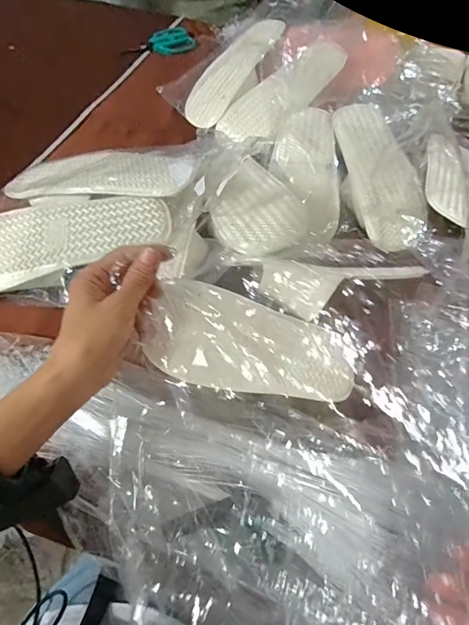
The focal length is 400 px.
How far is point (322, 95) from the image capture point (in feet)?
2.019

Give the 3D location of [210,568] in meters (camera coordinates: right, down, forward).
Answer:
(-0.020, 0.216, 0.337)

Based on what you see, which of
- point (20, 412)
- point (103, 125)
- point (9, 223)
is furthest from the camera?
point (103, 125)

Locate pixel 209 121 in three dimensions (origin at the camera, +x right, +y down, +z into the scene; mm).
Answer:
(-42, -315, 659)

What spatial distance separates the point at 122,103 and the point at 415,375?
65.4 cm

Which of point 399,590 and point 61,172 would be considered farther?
point 61,172

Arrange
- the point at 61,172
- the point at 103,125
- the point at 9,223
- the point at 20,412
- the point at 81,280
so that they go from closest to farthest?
1. the point at 20,412
2. the point at 81,280
3. the point at 9,223
4. the point at 61,172
5. the point at 103,125

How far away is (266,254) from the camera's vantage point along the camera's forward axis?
421mm

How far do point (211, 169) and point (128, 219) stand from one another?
0.377 feet

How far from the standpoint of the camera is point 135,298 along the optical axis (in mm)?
309

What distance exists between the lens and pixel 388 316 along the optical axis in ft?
1.439

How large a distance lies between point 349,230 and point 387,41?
31.8 centimetres

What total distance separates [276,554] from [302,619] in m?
0.048

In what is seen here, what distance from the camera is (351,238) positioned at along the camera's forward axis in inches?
20.47

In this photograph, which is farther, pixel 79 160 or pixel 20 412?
pixel 79 160

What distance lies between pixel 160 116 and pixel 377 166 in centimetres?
40.8

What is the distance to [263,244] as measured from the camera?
0.432 m

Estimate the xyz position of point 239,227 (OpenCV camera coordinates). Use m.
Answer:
(0.006, -0.099, 0.462)

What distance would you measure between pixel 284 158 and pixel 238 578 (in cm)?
49.3

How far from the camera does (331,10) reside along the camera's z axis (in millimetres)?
652

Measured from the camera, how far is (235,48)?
0.676 meters

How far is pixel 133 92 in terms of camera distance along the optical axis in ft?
2.340

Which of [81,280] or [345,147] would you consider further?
[345,147]
